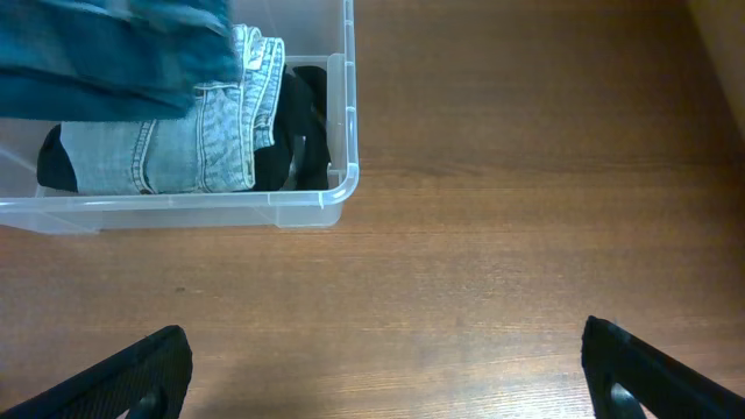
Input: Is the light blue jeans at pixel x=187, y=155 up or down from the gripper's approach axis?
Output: down
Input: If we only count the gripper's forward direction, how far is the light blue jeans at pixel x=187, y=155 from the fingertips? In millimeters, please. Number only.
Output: 259
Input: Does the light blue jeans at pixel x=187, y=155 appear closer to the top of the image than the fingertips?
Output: yes
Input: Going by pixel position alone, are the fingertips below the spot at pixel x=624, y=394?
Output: no
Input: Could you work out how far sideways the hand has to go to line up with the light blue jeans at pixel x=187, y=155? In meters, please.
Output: left: 0.167
